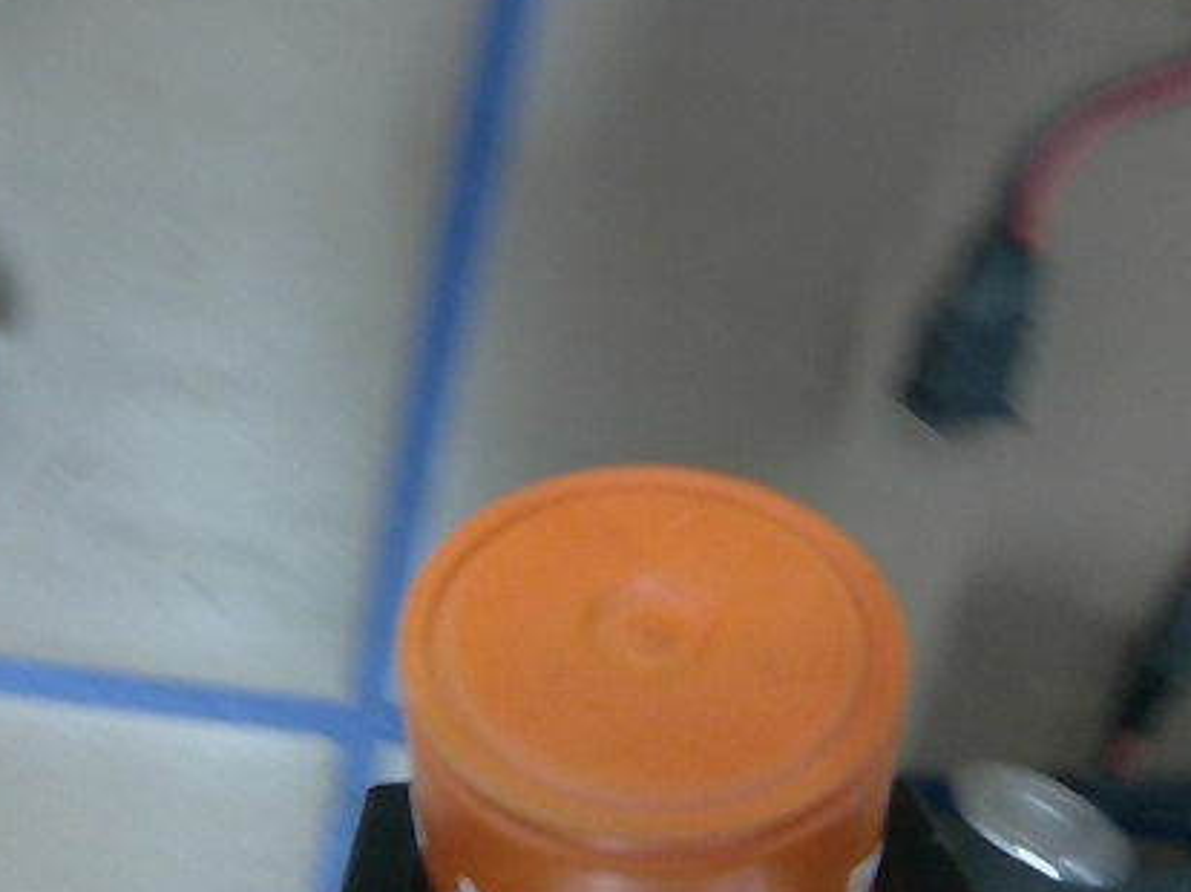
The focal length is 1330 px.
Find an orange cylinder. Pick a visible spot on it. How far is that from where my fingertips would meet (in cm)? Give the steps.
Where the fingertips would meet: at (635, 855), depth ≈ 16.0 cm
Orange cylinder: at (654, 660), depth ≈ 11.3 cm
Ahead = object depth - fingertip depth = 11.3 - 16.0 = -4.7 cm
Right of the fingertips ≈ -0.2 cm
Down from the fingertips ≈ -3.3 cm
Total distance = √(ahead² + right² + down²) = √((-4.7)² + (-0.2)² + (-3.3)²) = 5.7 cm
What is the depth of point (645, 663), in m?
0.11
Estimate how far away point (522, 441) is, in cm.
27.0
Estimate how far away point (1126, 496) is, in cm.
27.9
